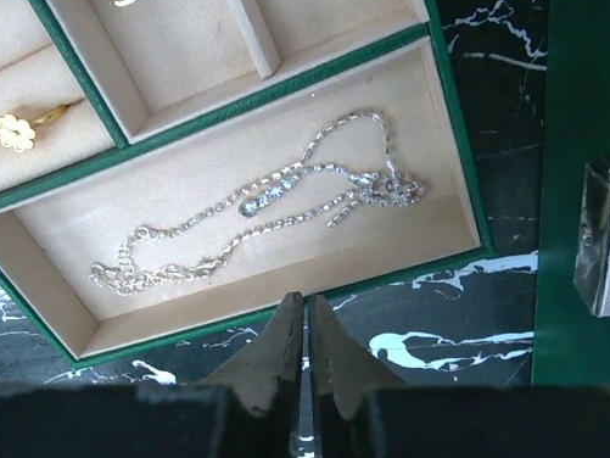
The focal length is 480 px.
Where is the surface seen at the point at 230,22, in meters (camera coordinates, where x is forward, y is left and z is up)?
(0.131, 0.020, 0.056)

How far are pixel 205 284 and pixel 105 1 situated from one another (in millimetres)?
96

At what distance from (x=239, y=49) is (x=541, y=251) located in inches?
4.64

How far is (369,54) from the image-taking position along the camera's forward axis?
0.377 ft

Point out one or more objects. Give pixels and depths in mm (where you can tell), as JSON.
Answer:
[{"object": "tray", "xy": [457, 163], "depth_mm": 128}, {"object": "silver chain", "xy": [268, 206]}]

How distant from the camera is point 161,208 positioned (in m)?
0.162

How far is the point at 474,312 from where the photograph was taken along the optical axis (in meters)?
0.179

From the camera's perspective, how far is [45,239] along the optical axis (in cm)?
17.1

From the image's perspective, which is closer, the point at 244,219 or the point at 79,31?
the point at 79,31

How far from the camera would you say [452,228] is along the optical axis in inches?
5.93

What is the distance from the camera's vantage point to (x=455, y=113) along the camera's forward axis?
4.76 inches

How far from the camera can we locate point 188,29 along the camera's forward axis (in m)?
0.132

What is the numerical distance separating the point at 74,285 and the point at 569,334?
0.173m

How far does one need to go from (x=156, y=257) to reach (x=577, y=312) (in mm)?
138

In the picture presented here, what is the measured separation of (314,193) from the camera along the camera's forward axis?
15.5 cm

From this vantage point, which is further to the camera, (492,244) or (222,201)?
(222,201)

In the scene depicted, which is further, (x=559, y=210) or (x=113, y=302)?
(x=113, y=302)

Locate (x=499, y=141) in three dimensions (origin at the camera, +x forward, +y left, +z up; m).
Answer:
(0.146, -0.060, 0.027)
